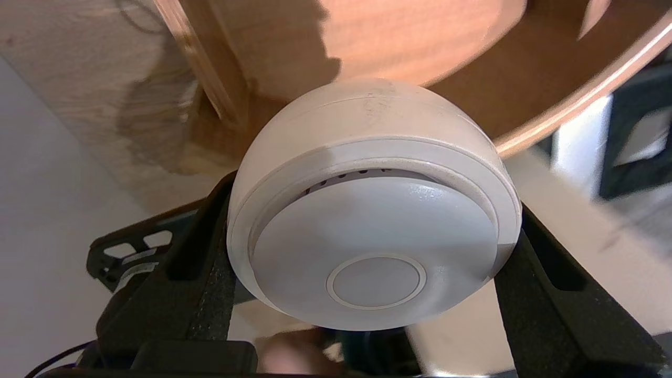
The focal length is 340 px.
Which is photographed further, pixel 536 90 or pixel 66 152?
pixel 66 152

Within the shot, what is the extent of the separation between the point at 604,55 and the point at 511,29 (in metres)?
0.09

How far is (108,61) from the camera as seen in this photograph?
785 mm

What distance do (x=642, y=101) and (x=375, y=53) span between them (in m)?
0.29

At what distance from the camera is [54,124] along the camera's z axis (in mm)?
850

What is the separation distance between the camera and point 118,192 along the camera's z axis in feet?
3.36

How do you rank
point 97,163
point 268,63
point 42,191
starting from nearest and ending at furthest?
point 268,63, point 42,191, point 97,163

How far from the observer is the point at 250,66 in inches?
11.38

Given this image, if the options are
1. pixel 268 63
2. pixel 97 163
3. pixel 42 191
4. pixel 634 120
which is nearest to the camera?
pixel 268 63

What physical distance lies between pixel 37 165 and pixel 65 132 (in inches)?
6.36

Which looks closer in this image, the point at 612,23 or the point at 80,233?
the point at 612,23

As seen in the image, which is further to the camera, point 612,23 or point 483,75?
point 483,75

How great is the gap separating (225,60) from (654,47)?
11.22 inches

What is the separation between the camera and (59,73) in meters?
0.79

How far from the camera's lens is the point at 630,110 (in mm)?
361

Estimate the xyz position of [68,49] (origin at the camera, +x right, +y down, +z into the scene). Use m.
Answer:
(-0.594, -0.315, 0.759)

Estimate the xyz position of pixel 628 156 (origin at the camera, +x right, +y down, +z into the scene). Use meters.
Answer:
(0.344, -0.040, 0.397)

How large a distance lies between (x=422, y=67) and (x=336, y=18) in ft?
0.30

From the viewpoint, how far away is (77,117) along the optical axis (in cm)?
86.6

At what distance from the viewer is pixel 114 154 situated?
950mm

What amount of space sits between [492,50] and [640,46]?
0.362 ft

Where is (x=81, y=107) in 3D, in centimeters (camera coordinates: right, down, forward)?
(-63.5, -20.7, 85.1)

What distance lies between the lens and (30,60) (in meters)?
0.76
